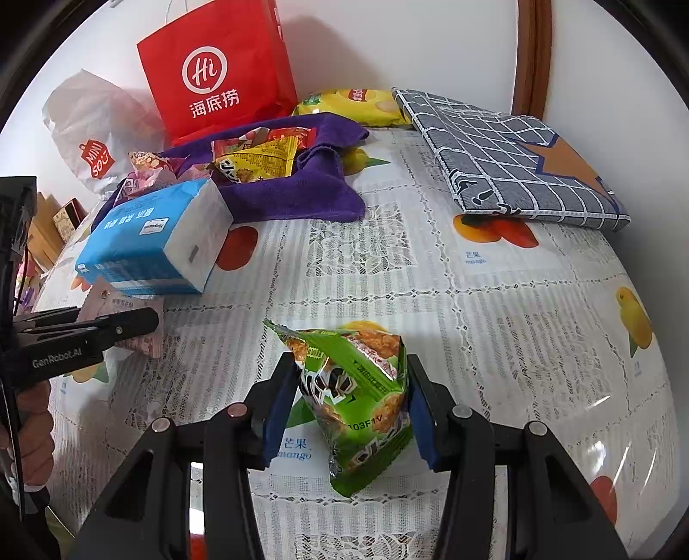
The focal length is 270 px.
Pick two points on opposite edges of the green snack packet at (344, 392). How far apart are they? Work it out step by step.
Actual span: about 4.0 cm
Edges: (309, 407), (406, 367)
Span in pixels = sqrt((406 - 309)^2 + (407 - 367)^2) = 105 px
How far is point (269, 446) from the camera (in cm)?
6.9
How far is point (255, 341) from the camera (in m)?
0.156
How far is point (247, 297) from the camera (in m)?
0.177
